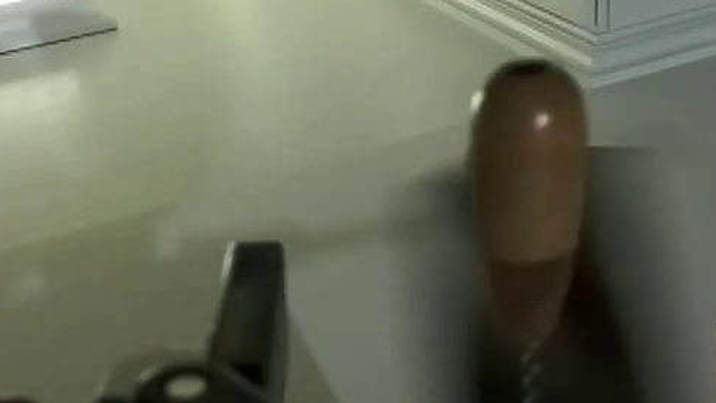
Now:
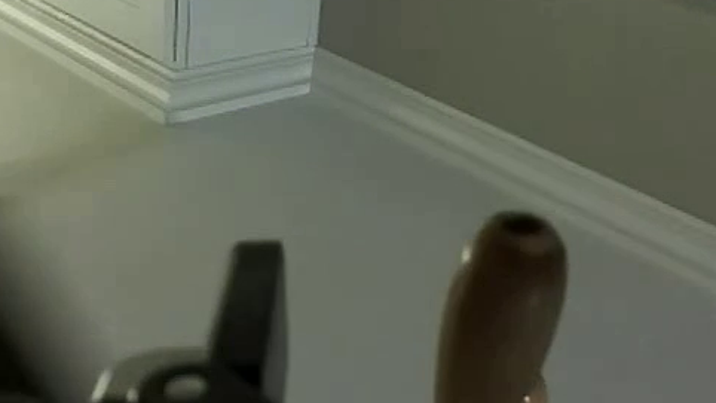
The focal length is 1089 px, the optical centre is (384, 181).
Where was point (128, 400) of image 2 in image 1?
on the gripper
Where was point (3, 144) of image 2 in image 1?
[436, 115]
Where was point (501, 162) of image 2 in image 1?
out of view
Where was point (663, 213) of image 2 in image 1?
out of view
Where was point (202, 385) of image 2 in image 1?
on the gripper
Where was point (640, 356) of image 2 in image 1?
out of view
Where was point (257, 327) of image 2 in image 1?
on the gripper
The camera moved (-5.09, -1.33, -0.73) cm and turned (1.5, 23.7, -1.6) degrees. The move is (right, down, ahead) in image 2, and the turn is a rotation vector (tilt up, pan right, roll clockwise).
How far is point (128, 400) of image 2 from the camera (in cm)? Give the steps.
Match in image 1: it moves with the camera, so can't triangulate
Depth ≈ 11.5 cm
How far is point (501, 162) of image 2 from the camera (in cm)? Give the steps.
Match in image 1: out of view, so can't triangulate
Depth ≈ 169.9 cm
